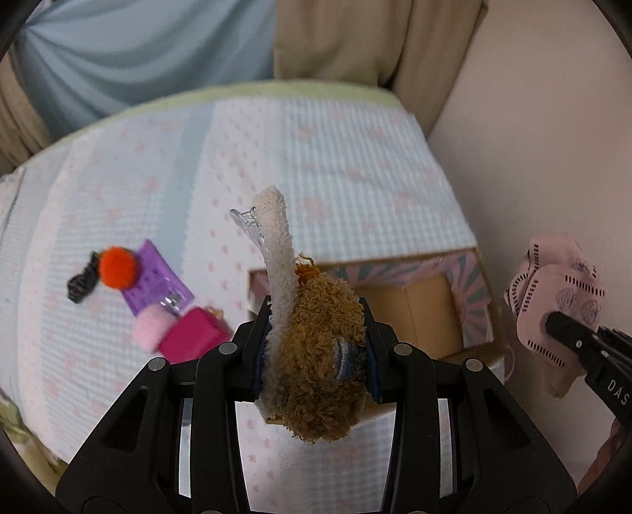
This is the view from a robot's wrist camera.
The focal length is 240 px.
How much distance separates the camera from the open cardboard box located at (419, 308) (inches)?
13.4
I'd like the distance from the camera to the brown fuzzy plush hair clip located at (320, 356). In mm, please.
86
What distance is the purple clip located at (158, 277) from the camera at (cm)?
34.5
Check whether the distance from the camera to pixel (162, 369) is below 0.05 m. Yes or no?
no
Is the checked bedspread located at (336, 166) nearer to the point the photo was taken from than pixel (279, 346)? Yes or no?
no
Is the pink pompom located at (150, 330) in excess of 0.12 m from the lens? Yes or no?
yes
